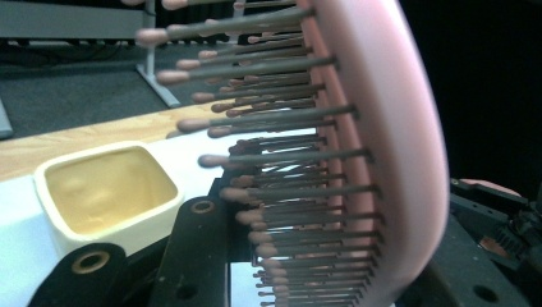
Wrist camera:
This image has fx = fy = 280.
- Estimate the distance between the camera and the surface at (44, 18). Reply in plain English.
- Estimated at 125.4 centimeters.
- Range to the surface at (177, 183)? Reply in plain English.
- Roughly 21.5 centimeters.
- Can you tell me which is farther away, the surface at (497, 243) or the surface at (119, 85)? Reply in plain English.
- The surface at (119, 85), by depth.
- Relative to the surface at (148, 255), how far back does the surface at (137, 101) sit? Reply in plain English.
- 145.2 centimeters.
